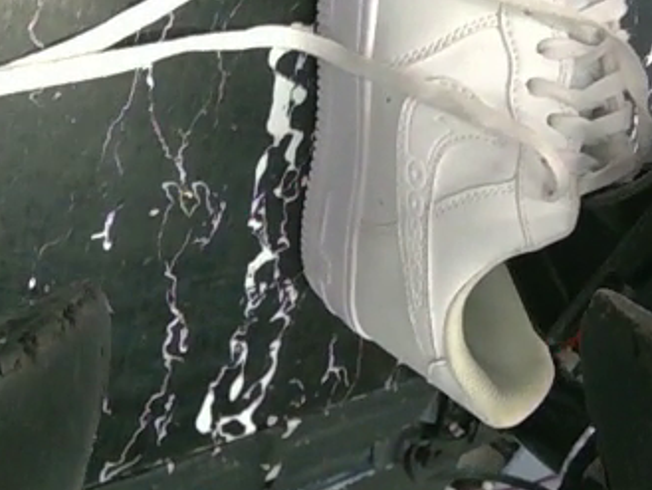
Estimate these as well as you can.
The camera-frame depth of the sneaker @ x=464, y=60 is 29.6 cm.
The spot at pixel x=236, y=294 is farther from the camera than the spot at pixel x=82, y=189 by 7.9 cm.
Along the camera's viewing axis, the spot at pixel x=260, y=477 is 47.2 cm out.
